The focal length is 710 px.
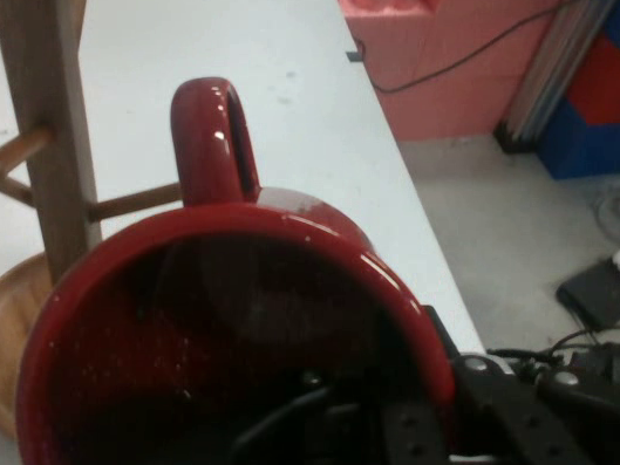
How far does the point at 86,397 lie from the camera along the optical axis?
162 millimetres

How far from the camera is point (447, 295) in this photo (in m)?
0.522

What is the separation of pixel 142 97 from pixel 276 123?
0.118m

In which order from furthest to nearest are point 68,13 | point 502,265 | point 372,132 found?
point 502,265 > point 372,132 > point 68,13

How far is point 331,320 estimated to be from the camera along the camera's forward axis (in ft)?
0.604

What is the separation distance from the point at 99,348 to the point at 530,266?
1.230 metres

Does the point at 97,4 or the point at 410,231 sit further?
the point at 97,4

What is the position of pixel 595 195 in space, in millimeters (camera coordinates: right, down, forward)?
(576, -76, 1460)

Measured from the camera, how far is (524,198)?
1420 millimetres

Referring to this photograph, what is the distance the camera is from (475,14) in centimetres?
124.2

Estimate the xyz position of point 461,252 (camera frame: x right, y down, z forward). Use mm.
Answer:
(276, 36, 1310)

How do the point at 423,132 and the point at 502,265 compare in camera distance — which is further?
the point at 423,132

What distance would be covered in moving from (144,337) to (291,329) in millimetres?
38

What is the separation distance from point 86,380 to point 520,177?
1389 mm

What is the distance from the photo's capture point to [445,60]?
131.2 cm

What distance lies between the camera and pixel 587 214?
142.0 cm

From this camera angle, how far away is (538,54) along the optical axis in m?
1.351

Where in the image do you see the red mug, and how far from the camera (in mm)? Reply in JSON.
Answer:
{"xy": [226, 344], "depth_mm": 187}
